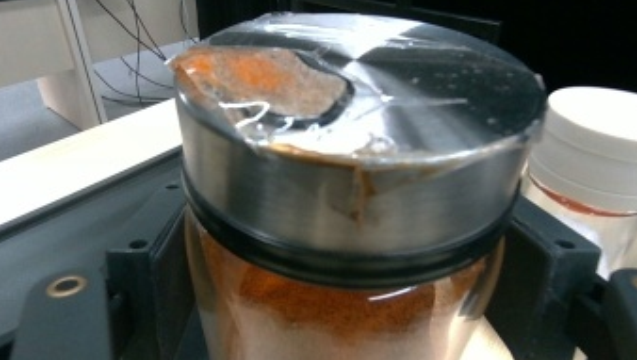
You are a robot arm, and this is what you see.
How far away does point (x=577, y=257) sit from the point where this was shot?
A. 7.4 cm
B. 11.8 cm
A
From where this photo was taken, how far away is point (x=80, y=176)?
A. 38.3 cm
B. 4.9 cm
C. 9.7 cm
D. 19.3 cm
A
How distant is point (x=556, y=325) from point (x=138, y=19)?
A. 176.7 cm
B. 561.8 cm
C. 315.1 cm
A
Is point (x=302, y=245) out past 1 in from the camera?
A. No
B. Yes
B
